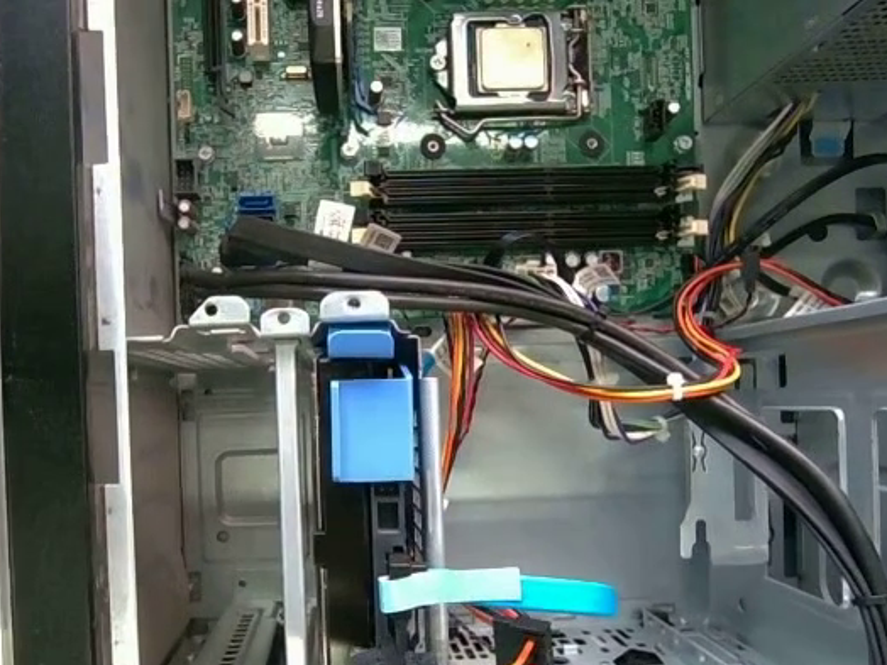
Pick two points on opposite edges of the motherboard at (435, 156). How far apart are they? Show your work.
True span ≈ 24.5 cm
Opposite edges: (175, 156), (694, 156)
Span in pixels = 694 − 175 = 519 px
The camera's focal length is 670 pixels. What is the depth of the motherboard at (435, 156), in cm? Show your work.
Distance from the camera = focal length × true span / span in pixels = 670 × 24.5 / 519 = 31.6 cm
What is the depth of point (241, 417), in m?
0.326
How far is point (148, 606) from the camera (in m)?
0.245
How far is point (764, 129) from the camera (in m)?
0.322
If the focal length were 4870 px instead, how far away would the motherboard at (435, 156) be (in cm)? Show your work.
Distance from the camera = focal length × true span / span in pixels = 4870 × 24.5 / 519 = 229.9 cm
